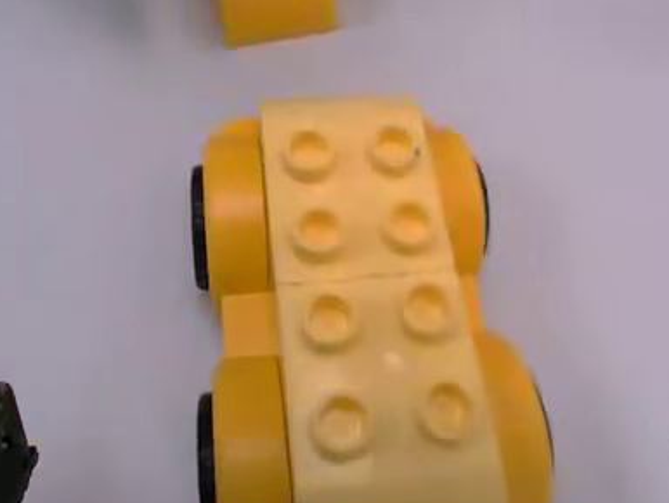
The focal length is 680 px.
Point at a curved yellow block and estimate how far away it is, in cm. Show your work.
Position in the image: (250, 420)
Endpoints: (215, 469), (287, 465)
Size in the image = sqrt((287 - 215)^2 + (469 - 465)^2) = 72 px
Physical size ≈ 1.1 cm
Depth = focal length * physical size / size in the image = 680 * 1.1 / 72 = 10.4 cm
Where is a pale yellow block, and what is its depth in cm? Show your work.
Position in the image: (350, 179)
Endpoints: (268, 194), (435, 180)
Size in the image = sqrt((435 - 268)^2 + (194 - 180)^2) = 168 px
Physical size ≈ 3.1 cm
Depth = focal length * physical size / size in the image = 680 * 3.1 / 168 = 12.5 cm
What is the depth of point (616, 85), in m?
0.199
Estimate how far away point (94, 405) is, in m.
0.138
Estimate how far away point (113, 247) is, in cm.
15.7
